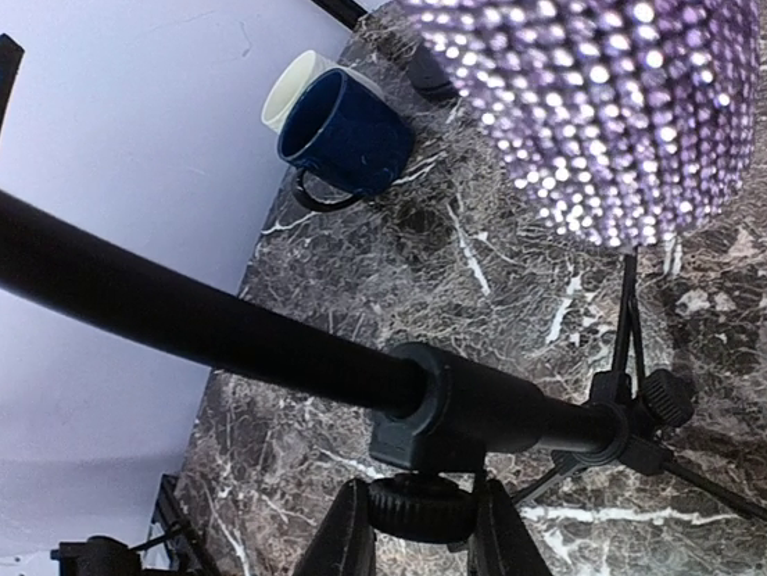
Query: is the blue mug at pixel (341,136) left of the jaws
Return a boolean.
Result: True
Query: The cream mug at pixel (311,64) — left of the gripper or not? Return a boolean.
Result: True
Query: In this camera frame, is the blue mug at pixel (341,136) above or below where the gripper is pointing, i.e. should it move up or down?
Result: up
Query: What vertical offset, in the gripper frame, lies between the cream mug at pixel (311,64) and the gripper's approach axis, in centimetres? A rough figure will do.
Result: up 7
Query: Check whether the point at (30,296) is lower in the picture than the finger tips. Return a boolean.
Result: False
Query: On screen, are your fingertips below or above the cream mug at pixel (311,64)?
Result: Below
